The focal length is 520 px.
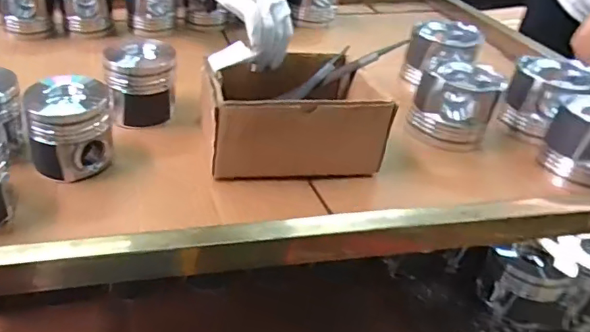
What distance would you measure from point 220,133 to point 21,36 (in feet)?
1.76

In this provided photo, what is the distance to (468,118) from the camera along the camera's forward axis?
696mm

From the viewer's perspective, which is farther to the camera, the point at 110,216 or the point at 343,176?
the point at 343,176

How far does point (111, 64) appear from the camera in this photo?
630 millimetres

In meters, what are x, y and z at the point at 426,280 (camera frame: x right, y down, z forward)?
(0.187, 0.170, 0.833)

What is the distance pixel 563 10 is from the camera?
190.4 cm

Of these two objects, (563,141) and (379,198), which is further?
(563,141)

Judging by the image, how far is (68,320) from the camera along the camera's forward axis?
64.3 cm

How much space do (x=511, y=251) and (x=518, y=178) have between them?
0.14 m

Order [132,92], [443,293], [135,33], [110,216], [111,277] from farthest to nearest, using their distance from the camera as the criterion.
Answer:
1. [135,33]
2. [443,293]
3. [132,92]
4. [110,216]
5. [111,277]

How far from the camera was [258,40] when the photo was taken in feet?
2.06

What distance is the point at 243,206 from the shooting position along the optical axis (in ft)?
1.86

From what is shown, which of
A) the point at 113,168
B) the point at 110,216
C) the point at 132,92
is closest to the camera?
the point at 110,216

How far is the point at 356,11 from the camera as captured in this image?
43.91 inches

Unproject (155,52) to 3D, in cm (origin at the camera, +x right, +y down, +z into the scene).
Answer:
(-18.1, -14.7, 65.6)

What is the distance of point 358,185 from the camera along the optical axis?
2.067 feet

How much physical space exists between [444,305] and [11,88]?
2.115 feet

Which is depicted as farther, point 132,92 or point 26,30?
point 26,30

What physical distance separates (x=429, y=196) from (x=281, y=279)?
0.758ft

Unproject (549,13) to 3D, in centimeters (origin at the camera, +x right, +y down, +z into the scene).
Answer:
(80.3, -49.9, 193.6)

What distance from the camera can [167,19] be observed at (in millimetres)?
920

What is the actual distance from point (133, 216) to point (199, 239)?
9.4cm

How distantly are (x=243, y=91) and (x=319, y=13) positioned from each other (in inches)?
15.08
